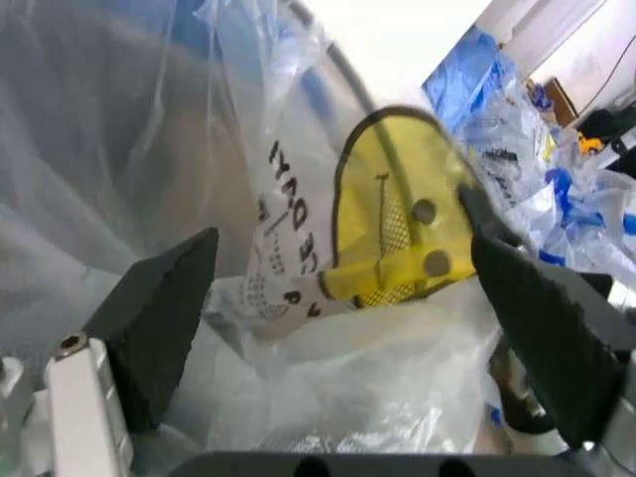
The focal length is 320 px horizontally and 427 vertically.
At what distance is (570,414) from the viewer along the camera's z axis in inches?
3.22

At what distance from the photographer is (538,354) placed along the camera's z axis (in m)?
0.092

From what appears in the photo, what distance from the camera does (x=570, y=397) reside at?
0.082m
